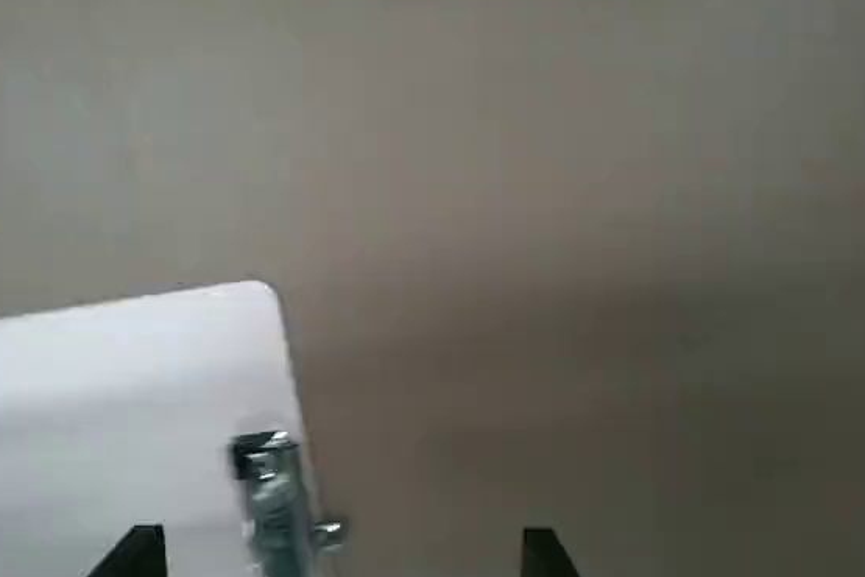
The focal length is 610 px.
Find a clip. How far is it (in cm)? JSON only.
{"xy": [276, 538], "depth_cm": 25.7}
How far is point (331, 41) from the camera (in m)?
0.222
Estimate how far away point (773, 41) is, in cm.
21.8
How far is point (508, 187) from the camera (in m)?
0.230
